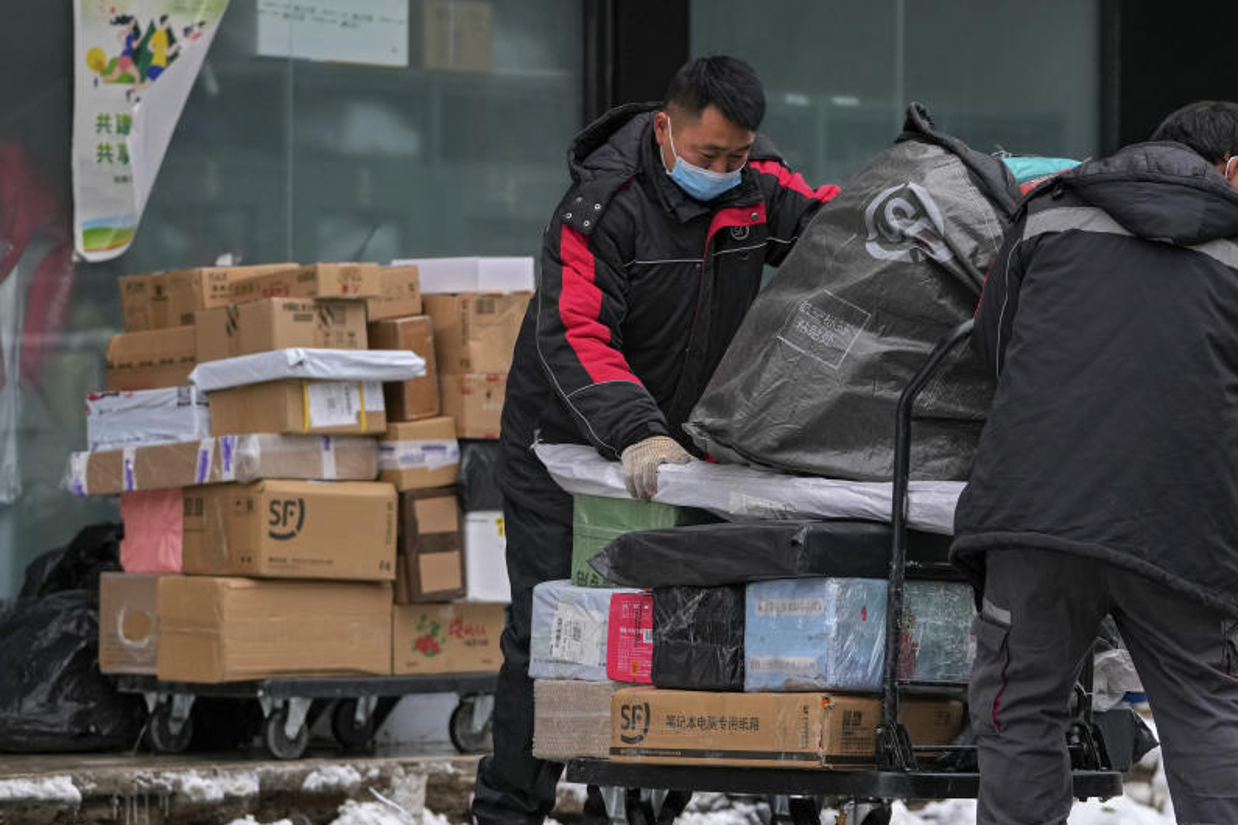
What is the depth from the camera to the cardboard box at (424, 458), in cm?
1443.0
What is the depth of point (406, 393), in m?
14.523
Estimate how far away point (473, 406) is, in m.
14.656
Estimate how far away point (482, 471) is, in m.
14.680
